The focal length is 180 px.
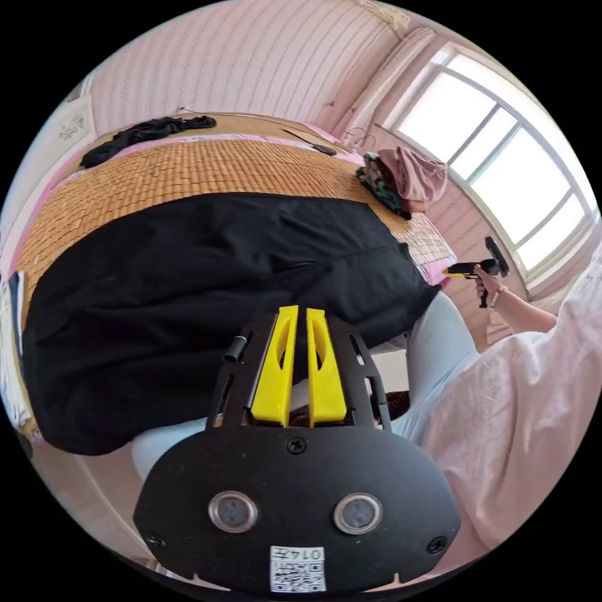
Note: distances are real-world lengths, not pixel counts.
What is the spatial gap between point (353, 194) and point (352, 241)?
0.38 m

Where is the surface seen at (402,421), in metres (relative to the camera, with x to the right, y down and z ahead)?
(0.187, 0.213, 0.259)

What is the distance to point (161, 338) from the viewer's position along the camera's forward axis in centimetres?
19.8

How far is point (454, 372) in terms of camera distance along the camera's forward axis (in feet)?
0.90

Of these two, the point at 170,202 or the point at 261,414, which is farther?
the point at 170,202

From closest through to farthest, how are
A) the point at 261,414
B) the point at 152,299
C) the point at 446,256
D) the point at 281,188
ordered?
1. the point at 261,414
2. the point at 152,299
3. the point at 281,188
4. the point at 446,256

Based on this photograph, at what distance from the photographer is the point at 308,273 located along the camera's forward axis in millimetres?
333

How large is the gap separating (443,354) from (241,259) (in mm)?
470

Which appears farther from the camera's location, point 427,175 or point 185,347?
point 427,175

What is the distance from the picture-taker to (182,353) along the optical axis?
0.21 m

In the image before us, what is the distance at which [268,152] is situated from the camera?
0.59 metres

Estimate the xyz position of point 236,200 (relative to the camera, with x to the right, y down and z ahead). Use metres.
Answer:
(-0.160, -0.258, 0.365)

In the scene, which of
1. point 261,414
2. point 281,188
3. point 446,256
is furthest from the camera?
point 446,256

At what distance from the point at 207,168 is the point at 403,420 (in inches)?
32.72

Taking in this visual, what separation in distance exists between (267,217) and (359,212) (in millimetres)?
369

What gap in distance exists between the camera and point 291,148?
0.70 m

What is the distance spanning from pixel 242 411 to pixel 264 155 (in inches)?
33.44

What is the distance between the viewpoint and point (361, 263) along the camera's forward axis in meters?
0.41

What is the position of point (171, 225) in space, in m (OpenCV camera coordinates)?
(-0.261, -0.163, 0.273)

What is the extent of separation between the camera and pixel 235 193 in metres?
0.38

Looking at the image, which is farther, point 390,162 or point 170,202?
point 390,162

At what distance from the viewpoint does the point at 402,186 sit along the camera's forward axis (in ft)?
1.89

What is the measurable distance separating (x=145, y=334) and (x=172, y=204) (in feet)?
0.97
